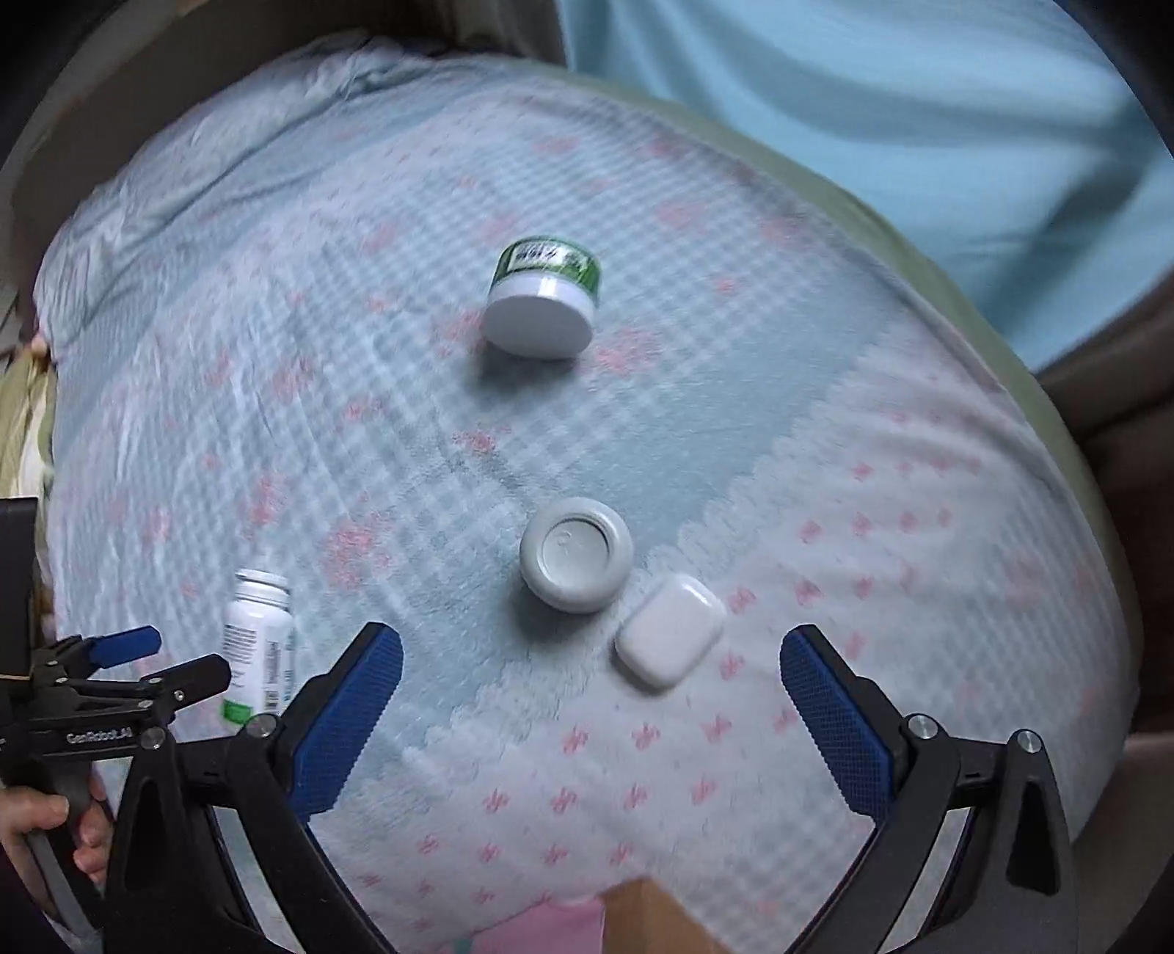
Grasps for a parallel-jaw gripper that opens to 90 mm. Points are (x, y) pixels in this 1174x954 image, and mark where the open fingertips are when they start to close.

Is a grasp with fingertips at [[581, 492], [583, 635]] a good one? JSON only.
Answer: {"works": true}

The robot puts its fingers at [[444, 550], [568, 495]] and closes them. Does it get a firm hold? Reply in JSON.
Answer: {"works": false, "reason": "slips"}

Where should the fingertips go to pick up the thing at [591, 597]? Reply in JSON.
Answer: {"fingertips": [[511, 586], [645, 536]]}

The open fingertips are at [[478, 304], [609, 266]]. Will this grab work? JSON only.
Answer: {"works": true}

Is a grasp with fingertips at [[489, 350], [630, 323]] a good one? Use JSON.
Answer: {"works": false, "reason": "slips"}

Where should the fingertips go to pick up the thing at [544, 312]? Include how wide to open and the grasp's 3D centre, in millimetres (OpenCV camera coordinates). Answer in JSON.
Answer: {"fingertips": [[481, 302], [613, 282]], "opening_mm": 86, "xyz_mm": [-26, -135, 266]}

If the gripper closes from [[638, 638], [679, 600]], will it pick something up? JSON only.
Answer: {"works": false, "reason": "too_narrow"}

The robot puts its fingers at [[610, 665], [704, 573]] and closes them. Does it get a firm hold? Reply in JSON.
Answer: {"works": true}

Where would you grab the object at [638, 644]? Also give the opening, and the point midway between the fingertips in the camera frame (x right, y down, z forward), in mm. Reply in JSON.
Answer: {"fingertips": [[614, 691], [722, 569]], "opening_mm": 89, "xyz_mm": [44, 70, 234]}

